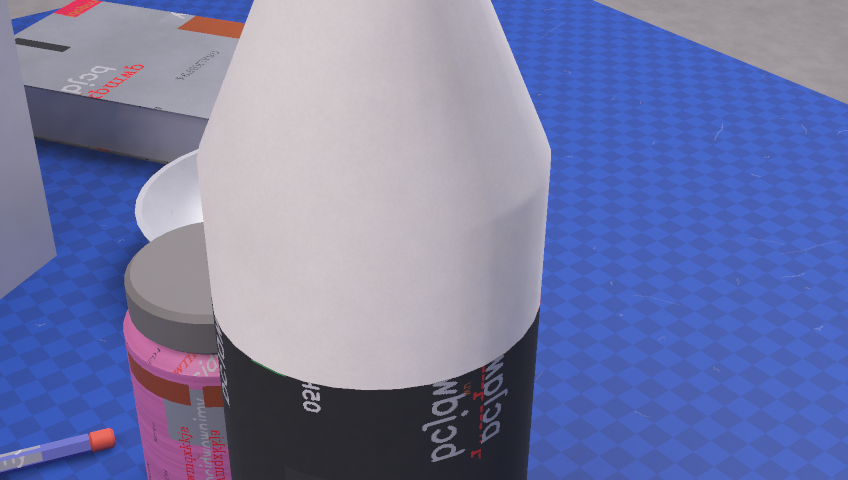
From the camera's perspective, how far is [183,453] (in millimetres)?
369

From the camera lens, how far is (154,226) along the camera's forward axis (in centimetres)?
52.8

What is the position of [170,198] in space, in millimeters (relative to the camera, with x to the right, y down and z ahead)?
(-122, -20, 552)

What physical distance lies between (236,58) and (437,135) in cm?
4.6

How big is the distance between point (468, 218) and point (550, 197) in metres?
0.38

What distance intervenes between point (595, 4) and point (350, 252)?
25.81 inches

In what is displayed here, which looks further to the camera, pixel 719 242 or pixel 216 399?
pixel 719 242

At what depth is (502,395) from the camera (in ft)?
0.83

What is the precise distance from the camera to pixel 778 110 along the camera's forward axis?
689 millimetres

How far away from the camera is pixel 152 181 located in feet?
1.78

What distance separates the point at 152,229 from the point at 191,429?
0.18 meters

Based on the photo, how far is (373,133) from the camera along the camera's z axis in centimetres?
21.3

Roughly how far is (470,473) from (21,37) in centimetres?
52.9

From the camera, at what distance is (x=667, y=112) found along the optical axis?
0.69 meters

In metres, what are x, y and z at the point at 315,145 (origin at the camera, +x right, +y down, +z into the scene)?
(-0.020, -0.018, 0.215)

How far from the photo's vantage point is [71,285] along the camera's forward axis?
0.53 metres

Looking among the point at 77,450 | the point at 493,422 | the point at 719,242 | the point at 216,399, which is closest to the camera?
the point at 493,422

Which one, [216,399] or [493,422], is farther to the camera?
[216,399]

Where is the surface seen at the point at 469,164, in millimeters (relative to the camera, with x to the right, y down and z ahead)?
(9, -14, 220)

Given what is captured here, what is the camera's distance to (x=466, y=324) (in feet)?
0.77

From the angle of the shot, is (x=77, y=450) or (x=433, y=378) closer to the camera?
(x=433, y=378)

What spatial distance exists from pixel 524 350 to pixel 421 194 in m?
0.06

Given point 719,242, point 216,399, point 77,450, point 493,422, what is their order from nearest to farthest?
point 493,422
point 216,399
point 77,450
point 719,242
